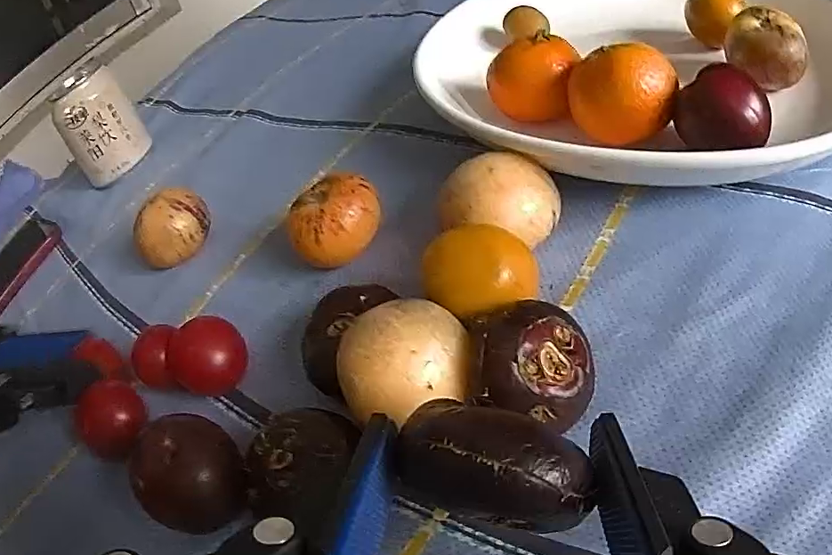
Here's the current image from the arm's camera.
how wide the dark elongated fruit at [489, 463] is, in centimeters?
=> Close to 2.2 centimeters.
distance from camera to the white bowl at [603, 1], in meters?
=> About 0.338 meters.
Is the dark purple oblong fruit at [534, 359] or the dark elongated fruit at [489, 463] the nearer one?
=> The dark elongated fruit.
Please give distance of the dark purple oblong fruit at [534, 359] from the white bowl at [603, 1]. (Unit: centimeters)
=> About 29.7 centimeters, straight-line.
